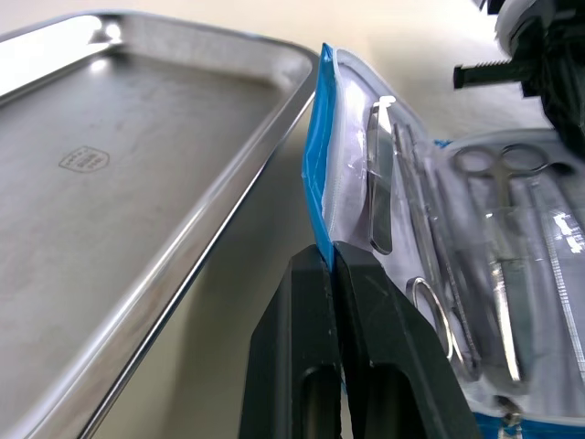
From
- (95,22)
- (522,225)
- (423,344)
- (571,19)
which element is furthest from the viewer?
(95,22)

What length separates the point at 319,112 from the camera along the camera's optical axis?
122 mm

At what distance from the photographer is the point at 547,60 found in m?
0.19

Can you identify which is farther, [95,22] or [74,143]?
[95,22]

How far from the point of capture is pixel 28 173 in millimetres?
184

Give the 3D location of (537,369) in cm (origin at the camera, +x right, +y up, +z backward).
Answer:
(7.3, -4.4, -10.5)

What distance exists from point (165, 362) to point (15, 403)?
4.4cm

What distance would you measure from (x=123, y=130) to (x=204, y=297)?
0.13m

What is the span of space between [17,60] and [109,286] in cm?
19.4

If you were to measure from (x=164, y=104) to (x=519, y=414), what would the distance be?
24.2 cm

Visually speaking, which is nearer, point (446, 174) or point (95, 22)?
point (446, 174)

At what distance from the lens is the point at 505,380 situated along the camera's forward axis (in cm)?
10.4

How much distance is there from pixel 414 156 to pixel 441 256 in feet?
0.19

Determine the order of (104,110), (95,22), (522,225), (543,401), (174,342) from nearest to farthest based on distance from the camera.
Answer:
(543,401) → (174,342) → (522,225) → (104,110) → (95,22)

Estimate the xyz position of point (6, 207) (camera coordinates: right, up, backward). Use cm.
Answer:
(-13.4, 0.6, -16.6)

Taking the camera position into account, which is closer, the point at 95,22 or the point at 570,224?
the point at 570,224

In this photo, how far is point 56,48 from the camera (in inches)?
9.91

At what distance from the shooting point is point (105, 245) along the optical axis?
15.1cm

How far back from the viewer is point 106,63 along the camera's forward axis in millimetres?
280

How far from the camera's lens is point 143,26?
27.9 centimetres

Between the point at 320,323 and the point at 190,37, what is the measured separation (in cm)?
27.8

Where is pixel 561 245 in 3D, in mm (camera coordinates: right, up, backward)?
(103, -10, -136)

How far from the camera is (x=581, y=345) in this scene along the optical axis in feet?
0.35
